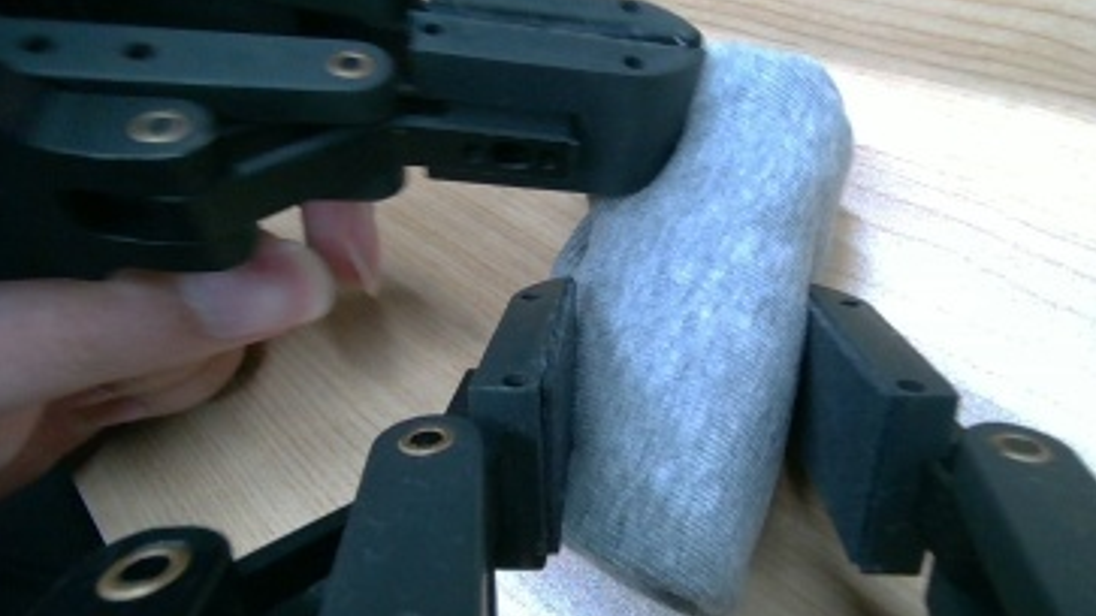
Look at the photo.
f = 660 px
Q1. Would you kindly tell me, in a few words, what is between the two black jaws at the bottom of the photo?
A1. A grey fabric bundle

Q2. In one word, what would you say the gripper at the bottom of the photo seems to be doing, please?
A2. Grasping

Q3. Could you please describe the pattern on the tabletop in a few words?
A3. Light wood grain

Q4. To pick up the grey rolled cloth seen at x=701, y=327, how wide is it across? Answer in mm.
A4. 31

